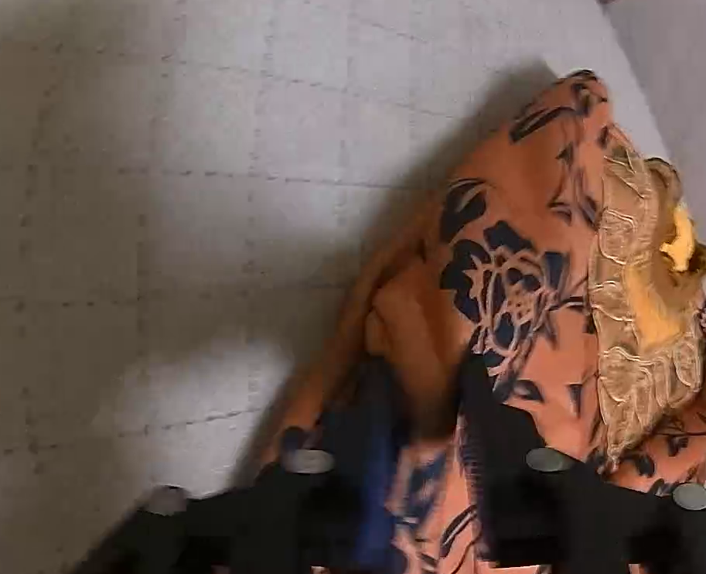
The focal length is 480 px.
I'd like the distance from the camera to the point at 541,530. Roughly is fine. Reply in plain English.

It's about 0.07 m away.

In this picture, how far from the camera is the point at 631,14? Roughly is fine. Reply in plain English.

It's roughly 0.32 m from the lens.

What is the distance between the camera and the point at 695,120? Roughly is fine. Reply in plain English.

0.36 m, roughly.

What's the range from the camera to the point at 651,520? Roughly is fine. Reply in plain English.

Around 0.06 m.

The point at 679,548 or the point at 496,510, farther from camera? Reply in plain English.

The point at 496,510 lies farther out.

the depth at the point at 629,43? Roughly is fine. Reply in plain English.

0.34 m or so.

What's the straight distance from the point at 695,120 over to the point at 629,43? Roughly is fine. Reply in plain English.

Around 0.10 m, point to point.

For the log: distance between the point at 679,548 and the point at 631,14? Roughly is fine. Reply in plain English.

They're about 0.44 m apart.

